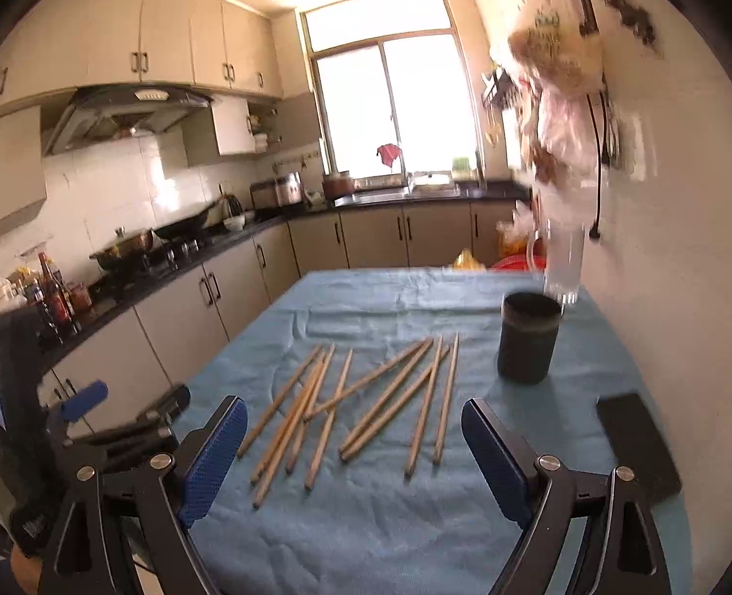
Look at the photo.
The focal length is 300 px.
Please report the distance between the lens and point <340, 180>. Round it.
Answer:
Roughly 194 cm.
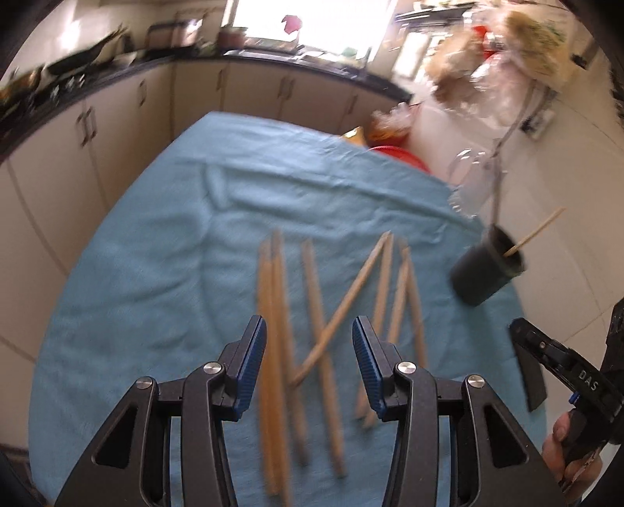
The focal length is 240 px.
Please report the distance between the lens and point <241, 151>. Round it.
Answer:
Roughly 36 cm.
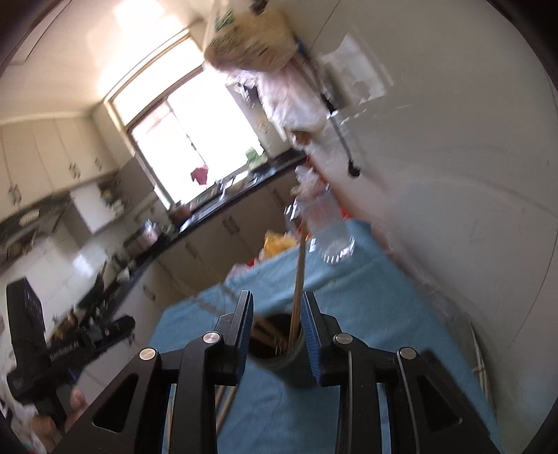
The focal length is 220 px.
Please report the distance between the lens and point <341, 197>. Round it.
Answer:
Roughly 105 cm.
